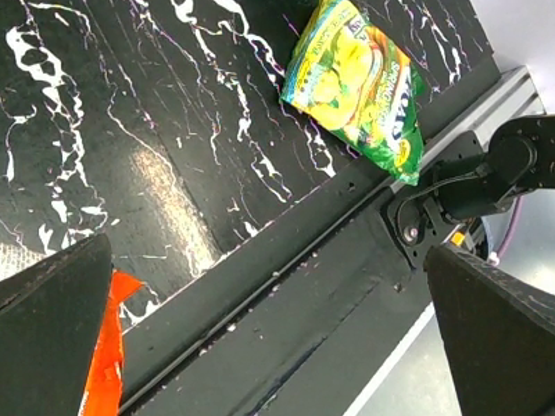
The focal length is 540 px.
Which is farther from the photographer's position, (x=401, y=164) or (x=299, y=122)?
(x=401, y=164)

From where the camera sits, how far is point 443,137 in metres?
0.606

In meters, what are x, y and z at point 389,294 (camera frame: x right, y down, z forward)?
(0.102, 0.079, 0.498)

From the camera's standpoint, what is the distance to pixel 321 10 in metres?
0.480

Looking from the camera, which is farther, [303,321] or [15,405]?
[303,321]

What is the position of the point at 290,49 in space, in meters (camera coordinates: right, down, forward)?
(0.012, -0.143, 0.480)

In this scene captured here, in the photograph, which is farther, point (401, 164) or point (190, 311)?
point (401, 164)

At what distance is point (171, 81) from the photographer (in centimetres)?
39.9

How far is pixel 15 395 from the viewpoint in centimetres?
9.4

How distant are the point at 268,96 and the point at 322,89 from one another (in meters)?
0.048

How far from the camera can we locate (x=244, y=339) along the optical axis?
1.312ft

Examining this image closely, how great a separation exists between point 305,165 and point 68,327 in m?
0.364

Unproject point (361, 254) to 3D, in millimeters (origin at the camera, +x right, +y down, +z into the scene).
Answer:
(75, 41, 487)

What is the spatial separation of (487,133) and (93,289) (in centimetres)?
61.9

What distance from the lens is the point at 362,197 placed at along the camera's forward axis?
51.2 cm

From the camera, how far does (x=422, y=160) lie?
56.7cm

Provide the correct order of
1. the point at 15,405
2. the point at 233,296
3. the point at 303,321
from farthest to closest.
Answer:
1. the point at 303,321
2. the point at 233,296
3. the point at 15,405

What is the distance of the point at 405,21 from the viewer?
0.598 m

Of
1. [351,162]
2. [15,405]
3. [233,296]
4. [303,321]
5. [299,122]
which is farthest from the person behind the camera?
[351,162]

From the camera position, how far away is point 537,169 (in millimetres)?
460

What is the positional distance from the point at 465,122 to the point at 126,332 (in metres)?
0.464

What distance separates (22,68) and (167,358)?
20.9 centimetres

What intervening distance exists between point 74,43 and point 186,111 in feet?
0.298
